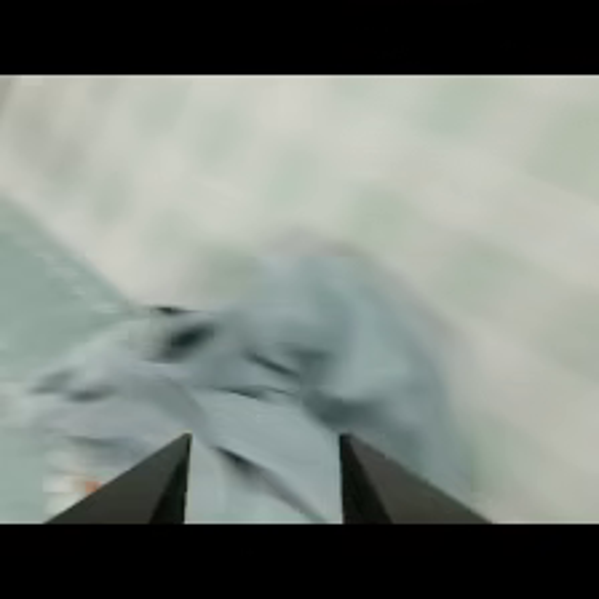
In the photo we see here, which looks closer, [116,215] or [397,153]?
[397,153]

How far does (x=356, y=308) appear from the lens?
1.218ft

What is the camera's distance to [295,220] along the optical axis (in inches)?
15.94

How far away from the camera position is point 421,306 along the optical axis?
13.75 inches

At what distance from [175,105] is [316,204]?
15.8 centimetres

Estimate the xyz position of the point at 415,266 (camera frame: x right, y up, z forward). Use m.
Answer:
(0.090, 0.039, 0.354)

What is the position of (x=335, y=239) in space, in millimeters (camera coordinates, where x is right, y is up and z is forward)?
(47, 59, 385)

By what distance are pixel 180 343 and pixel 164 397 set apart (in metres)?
0.042

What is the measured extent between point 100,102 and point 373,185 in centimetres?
27.8

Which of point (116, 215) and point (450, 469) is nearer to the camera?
point (450, 469)

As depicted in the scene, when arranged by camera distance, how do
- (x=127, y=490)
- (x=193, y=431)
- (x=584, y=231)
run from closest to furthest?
(x=127, y=490) → (x=584, y=231) → (x=193, y=431)

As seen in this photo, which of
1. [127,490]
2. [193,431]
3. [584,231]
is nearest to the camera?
[127,490]

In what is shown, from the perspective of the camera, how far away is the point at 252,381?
42.3 cm

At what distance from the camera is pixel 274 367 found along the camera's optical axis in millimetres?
413

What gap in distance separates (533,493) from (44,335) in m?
0.423

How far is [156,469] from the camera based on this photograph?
0.162 metres

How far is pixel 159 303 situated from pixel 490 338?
25.2cm

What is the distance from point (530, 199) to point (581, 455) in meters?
0.134

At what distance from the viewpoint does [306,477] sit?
1.292ft

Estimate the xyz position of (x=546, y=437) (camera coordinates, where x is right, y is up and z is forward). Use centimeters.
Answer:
(14.8, -5.4, 31.8)

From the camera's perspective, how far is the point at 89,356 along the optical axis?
0.514 meters

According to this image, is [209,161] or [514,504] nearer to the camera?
[514,504]

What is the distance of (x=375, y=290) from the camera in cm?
36.5
